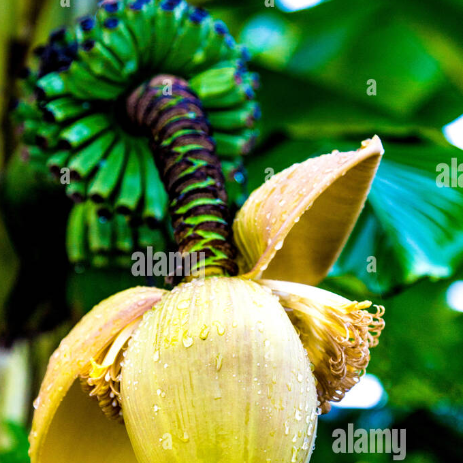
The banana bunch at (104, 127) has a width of 19.8 centimeters.
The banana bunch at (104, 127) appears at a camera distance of 92.5 centimeters.
